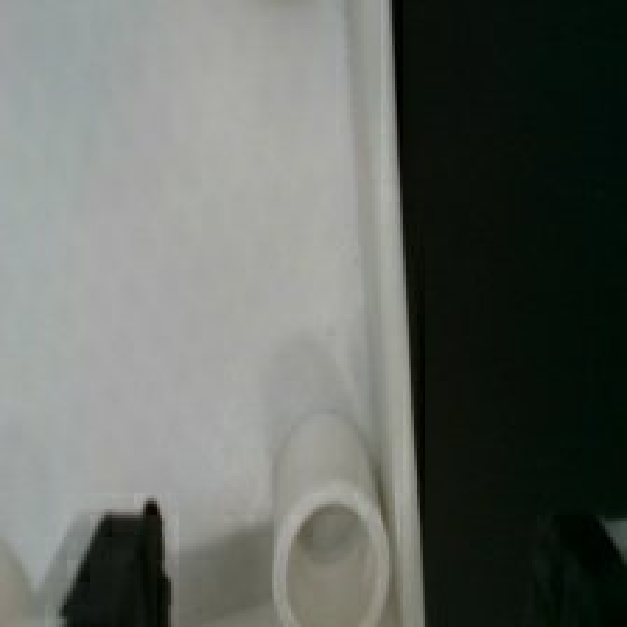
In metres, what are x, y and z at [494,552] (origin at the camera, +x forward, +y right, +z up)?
(0.160, 0.063, -0.049)

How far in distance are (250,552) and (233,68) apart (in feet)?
0.286

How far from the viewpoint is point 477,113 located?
0.132 metres

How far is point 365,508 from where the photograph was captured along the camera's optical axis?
0.120 meters

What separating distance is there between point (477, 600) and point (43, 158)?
16.3 cm

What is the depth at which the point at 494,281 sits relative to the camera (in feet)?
0.465

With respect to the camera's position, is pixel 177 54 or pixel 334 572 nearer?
pixel 177 54

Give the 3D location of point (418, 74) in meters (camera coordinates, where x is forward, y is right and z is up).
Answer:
(0.129, 0.029, 0.038)

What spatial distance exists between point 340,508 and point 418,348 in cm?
3.9

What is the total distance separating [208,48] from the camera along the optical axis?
0.121 m

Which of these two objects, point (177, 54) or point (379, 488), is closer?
point (177, 54)

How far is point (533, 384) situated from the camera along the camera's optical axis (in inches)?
5.87

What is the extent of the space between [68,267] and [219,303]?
0.140 feet

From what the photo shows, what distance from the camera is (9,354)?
130 millimetres

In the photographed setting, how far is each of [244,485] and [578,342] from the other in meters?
0.113

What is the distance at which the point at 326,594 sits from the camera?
0.450 ft

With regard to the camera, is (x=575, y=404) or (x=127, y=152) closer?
(x=127, y=152)

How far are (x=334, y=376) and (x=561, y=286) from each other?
7.5 centimetres

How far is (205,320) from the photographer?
0.134 metres

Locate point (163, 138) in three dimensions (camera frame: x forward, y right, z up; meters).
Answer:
(0.124, -0.043, 0.027)

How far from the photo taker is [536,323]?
0.145 meters
